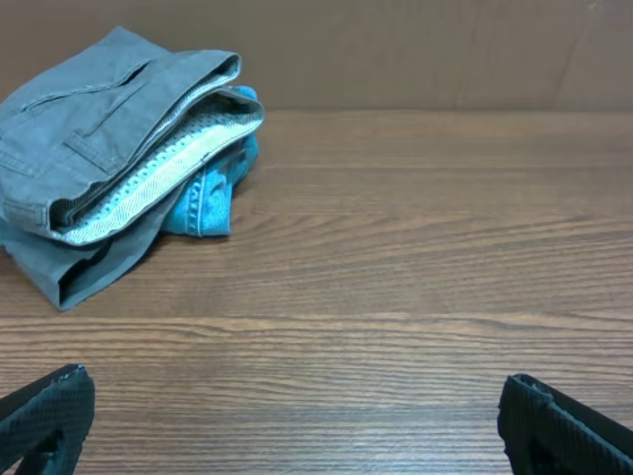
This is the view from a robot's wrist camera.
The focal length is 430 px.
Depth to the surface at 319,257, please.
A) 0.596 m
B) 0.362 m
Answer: B)
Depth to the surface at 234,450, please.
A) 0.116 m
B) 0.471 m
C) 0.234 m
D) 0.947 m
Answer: C)
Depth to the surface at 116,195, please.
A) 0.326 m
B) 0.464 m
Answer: A)
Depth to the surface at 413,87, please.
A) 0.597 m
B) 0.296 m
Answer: A)
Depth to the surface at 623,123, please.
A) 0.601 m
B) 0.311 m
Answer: A)
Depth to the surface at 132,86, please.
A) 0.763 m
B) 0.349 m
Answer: B)
